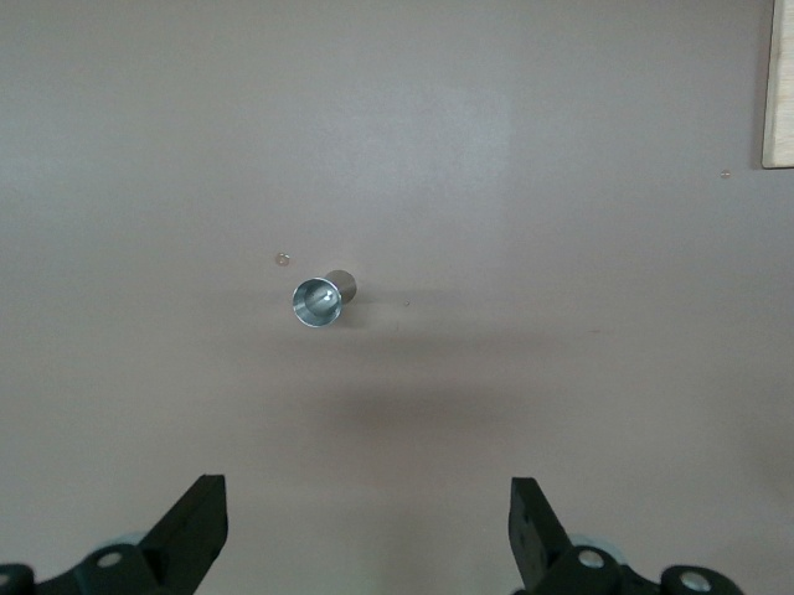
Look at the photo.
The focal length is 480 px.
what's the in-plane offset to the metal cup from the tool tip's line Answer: Left 73 millimeters; up 40 millimeters.
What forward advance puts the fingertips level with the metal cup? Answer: 315 millimeters.
